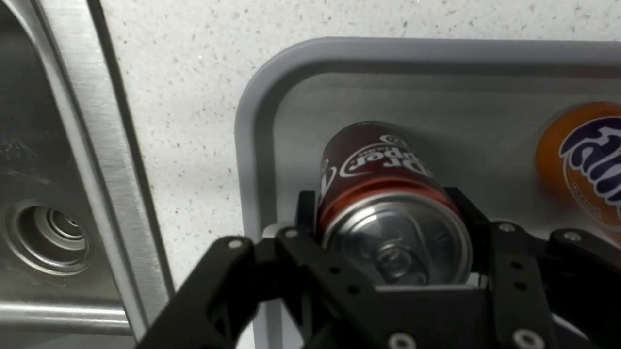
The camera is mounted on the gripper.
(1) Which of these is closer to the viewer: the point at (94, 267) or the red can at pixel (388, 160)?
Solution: red can at pixel (388, 160)
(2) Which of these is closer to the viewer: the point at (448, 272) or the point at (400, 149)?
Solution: point at (448, 272)
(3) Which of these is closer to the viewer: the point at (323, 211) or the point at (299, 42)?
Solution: point at (323, 211)
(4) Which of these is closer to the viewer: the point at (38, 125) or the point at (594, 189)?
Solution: point at (594, 189)
